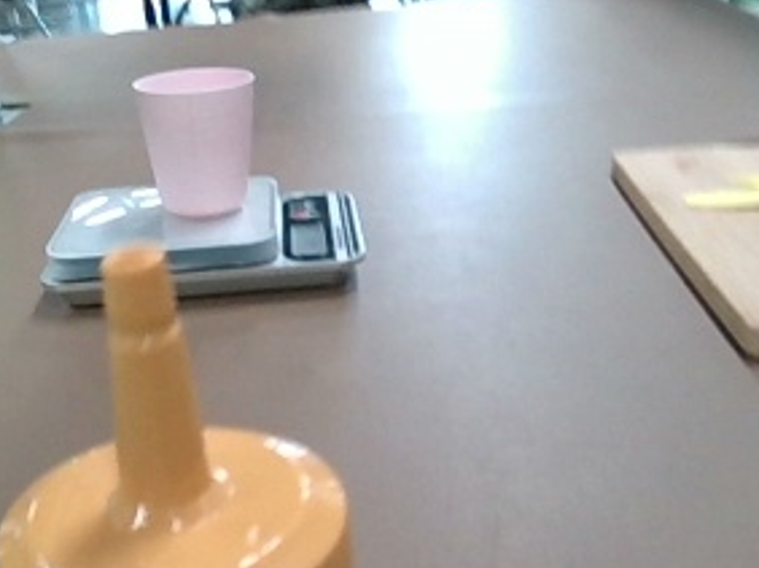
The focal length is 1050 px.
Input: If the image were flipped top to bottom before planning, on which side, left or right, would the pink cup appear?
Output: left
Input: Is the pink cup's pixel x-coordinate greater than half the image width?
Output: no
